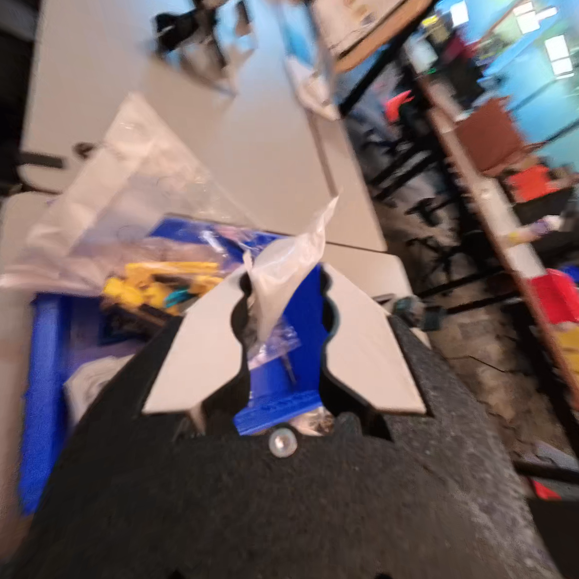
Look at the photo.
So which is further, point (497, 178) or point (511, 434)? Point (497, 178).
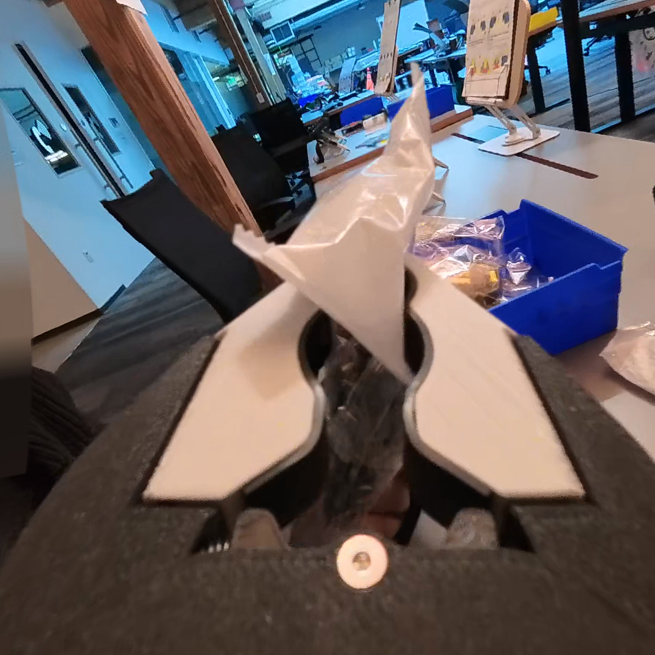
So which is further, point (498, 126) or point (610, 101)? Point (610, 101).
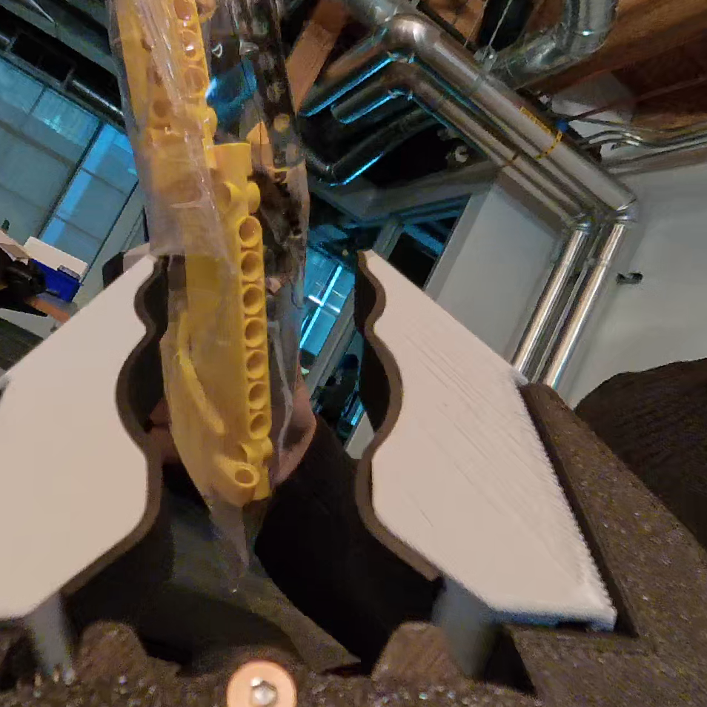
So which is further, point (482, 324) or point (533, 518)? Point (482, 324).
